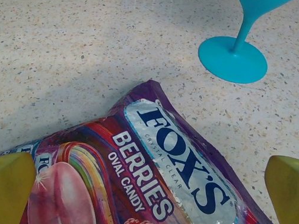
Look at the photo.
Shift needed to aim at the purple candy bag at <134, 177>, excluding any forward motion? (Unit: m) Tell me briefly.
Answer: About 0.008 metres left and 0.035 metres down.
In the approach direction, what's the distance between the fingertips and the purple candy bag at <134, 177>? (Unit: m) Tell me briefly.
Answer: Approximately 0.024 metres.
